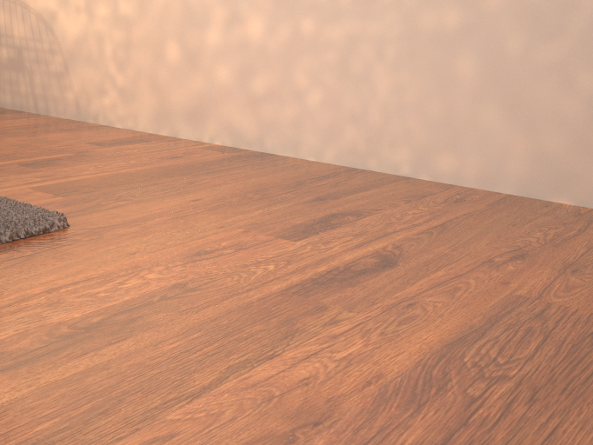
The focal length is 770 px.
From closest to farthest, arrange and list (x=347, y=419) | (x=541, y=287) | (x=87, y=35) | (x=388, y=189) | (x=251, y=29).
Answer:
(x=347, y=419) → (x=541, y=287) → (x=388, y=189) → (x=251, y=29) → (x=87, y=35)

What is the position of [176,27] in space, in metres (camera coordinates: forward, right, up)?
(2.29, -0.35, 0.57)

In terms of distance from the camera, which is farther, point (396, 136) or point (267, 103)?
point (267, 103)

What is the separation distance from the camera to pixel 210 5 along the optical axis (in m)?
2.20

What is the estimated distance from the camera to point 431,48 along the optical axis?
6.10ft

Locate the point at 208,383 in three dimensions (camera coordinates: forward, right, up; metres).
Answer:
(0.77, -0.09, -0.16)

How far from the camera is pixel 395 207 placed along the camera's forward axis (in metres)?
1.61

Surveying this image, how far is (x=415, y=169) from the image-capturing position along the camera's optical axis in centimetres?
193

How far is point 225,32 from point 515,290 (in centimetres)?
134

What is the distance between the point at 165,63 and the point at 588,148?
49.1 inches

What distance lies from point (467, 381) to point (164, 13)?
1.78 meters

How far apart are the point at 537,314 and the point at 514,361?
0.59ft

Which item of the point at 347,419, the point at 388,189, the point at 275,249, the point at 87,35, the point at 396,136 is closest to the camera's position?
the point at 347,419

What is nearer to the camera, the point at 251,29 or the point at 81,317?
the point at 81,317

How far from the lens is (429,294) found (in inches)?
42.7

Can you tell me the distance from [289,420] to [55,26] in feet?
7.23

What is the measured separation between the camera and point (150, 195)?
1.58 metres

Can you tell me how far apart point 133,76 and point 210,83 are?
0.32 meters

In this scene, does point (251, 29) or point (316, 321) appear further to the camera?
point (251, 29)

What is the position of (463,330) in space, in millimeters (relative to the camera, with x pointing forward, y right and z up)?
(957, 208, -135)

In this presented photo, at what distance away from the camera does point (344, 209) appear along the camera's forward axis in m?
1.56

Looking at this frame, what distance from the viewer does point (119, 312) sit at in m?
0.94

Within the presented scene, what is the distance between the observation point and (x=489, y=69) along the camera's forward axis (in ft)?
5.87
